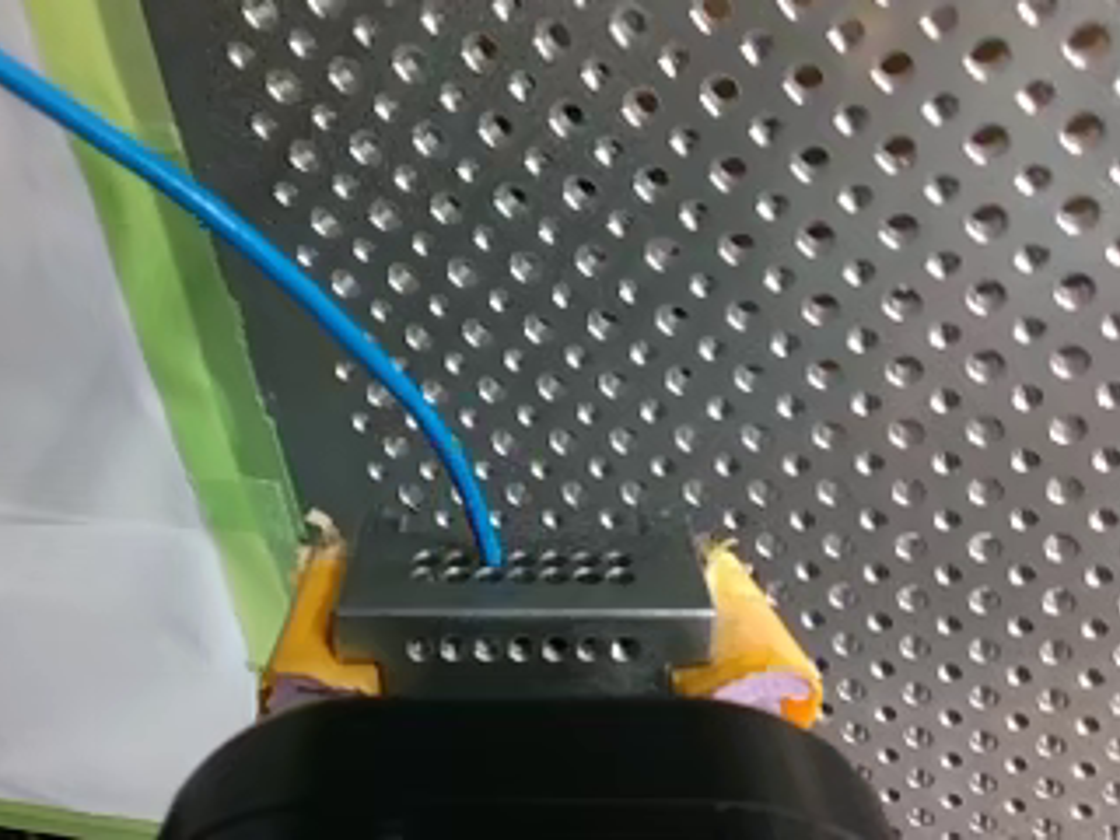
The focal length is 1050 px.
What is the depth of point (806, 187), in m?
0.268
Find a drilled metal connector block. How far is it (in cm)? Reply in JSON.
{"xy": [575, 621], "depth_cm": 10.9}
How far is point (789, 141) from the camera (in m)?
0.263
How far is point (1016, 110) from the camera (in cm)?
24.4
